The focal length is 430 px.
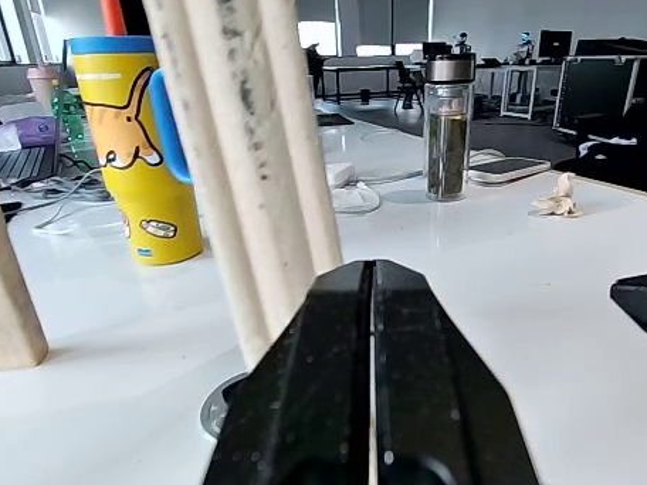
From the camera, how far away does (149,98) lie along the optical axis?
0.400m

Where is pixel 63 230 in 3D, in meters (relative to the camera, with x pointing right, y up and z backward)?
(-0.323, 0.015, -0.575)

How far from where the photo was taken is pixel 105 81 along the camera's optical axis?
390 mm

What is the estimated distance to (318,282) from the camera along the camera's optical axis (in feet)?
0.274

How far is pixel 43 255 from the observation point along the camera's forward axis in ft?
1.647

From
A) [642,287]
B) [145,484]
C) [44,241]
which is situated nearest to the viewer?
[642,287]

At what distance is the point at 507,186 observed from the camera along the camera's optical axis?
0.617 metres

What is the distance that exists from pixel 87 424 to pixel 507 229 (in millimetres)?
420

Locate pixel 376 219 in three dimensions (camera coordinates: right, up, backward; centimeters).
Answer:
(6.7, 2.9, -53.3)

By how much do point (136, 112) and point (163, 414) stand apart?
0.268 meters

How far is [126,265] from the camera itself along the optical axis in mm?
460

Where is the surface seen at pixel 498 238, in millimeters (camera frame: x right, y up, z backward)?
(190, 4, -449)

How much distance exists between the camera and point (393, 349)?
6.4cm

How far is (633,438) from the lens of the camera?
0.664ft

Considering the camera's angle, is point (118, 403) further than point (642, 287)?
Yes

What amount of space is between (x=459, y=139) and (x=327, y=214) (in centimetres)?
47.8

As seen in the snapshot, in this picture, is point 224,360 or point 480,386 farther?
point 224,360

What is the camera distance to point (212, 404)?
0.838 ft

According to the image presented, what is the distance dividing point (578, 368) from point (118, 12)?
1.477 ft

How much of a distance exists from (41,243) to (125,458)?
401 millimetres

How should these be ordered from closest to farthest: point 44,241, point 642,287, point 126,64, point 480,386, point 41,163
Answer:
point 480,386, point 642,287, point 126,64, point 44,241, point 41,163

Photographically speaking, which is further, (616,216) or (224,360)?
(616,216)

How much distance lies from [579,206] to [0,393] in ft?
1.930
